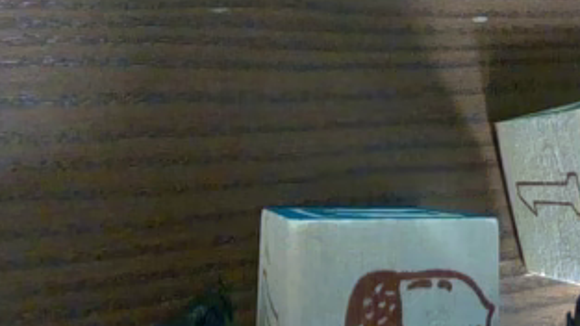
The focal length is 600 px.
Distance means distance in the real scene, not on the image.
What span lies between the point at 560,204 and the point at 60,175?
0.267 feet

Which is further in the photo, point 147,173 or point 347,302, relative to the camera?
point 147,173

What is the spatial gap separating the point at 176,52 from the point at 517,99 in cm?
6.6

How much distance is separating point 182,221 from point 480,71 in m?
0.063

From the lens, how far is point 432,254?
0.079 metres

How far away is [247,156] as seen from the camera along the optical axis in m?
0.107

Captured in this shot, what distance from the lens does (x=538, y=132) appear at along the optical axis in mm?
100

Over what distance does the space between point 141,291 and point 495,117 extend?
7.1 centimetres

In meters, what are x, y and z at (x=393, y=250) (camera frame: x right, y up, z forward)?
(0.014, -0.011, 0.078)

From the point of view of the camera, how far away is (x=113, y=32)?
0.103 meters

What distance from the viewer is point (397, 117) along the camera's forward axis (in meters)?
0.112

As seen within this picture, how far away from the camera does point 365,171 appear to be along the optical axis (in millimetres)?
110

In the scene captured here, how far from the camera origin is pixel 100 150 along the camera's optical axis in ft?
0.336

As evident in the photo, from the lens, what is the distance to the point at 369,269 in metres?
0.078

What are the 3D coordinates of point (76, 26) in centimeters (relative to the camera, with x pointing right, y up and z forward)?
(-3.3, 2.2, 10.2)

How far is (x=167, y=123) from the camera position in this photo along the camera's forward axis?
10.4 cm

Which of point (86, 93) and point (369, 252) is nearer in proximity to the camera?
point (369, 252)

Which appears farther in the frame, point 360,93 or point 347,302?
point 360,93

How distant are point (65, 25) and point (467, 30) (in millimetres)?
72

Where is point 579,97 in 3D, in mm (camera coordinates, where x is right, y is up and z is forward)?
(62, 14, 120)

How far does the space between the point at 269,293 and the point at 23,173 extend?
42 mm
